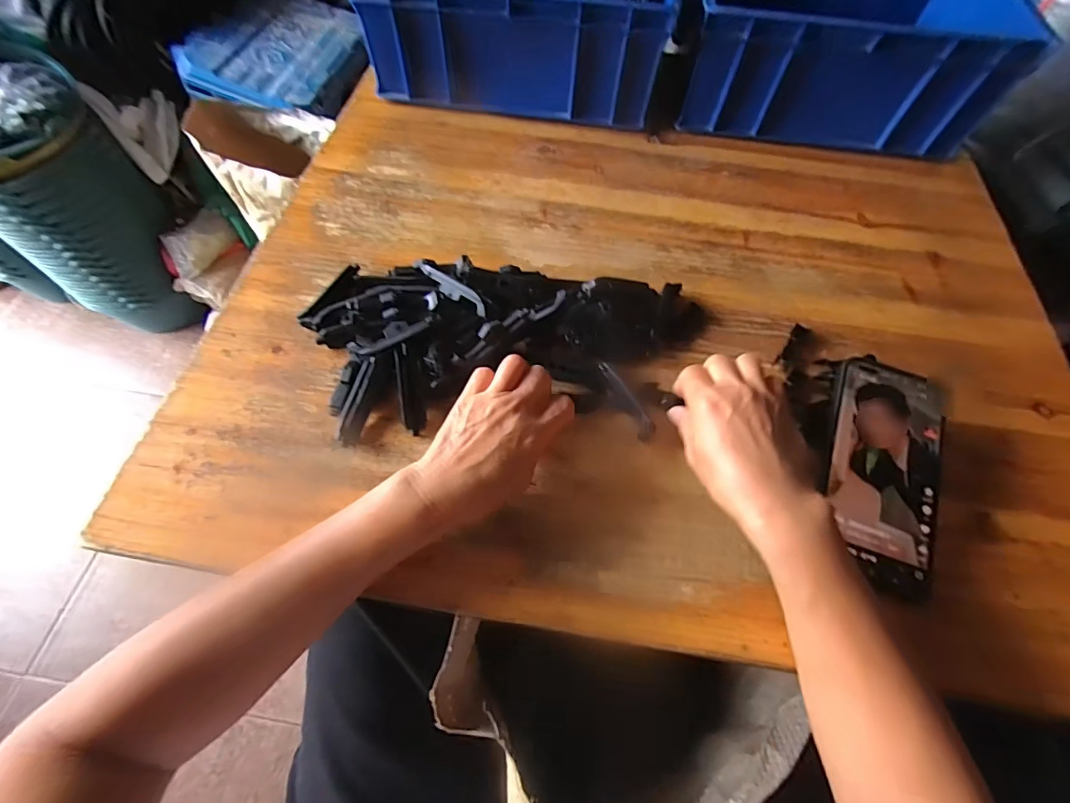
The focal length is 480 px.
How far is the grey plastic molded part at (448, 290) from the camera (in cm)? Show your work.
Edges: (418, 267), (486, 309)
Physical span ≈ 6.8 cm
Span in pixels = √((486 − 418)² + (309 − 267)²) = 80 px
Depth = focal length × physical span ÷ span in pixels = 480 × 6.8 ÷ 80 = 40.8 cm
